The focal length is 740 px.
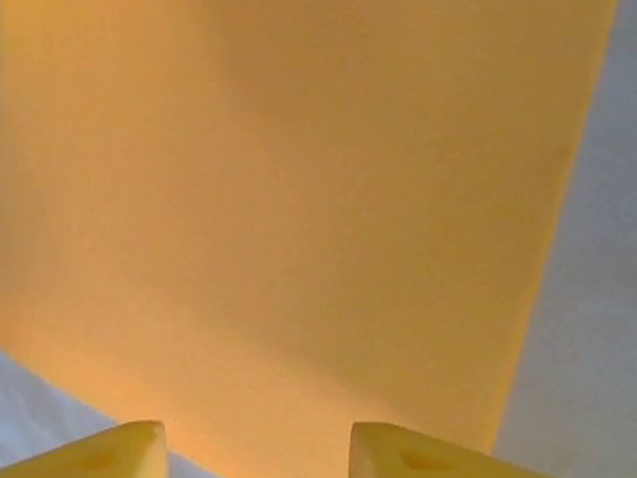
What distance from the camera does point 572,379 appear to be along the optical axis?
0.302 ft

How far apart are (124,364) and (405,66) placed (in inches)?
3.02

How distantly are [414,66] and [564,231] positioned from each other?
0.026 m

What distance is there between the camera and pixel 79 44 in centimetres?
11.6

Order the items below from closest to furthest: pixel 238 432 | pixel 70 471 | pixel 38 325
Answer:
1. pixel 70 471
2. pixel 238 432
3. pixel 38 325

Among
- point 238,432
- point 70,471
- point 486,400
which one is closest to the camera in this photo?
point 70,471

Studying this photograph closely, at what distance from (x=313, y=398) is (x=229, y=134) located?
4.1cm

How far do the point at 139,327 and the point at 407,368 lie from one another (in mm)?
50

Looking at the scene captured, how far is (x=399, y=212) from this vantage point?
3.80 inches

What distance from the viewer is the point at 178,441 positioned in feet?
0.431

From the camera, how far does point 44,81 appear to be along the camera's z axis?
12.3cm

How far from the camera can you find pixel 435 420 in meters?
0.103

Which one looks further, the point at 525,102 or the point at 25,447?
the point at 25,447

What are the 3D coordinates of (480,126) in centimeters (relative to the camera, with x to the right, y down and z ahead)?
(1.9, -1.3, 8.8)

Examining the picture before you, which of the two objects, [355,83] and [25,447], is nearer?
[355,83]

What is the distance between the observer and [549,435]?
9.6 cm

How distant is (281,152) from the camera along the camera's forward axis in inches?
4.05

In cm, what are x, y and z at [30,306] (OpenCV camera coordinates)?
(-5.7, 1.3, 14.3)

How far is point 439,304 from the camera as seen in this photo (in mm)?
98

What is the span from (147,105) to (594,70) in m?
0.065

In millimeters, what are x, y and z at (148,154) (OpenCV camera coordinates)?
(-27, -13, 115)

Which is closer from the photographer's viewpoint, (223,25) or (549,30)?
(549,30)
